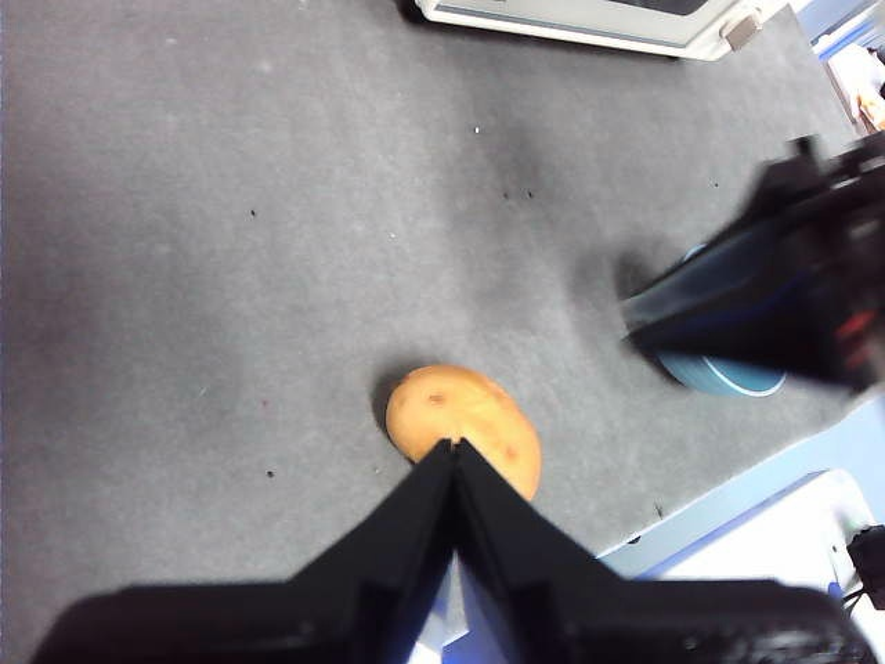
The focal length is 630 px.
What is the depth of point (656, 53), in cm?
59.4
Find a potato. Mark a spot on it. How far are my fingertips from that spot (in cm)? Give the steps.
Where the fingertips would meet: at (457, 484), depth ≈ 12.3 cm
Potato: at (440, 401), depth ≈ 33.2 cm
Ahead = object depth − fingertip depth = 33.2 − 12.3 = 20.9 cm
Right of the fingertips ≈ -0.8 cm
Down from the fingertips ≈ 0.7 cm
Distance = √(ahead² + right² + down²) = √(20.9² + (-0.8)² + 0.7²) = 20.9 cm
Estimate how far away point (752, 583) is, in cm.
5.7
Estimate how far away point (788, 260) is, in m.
0.27
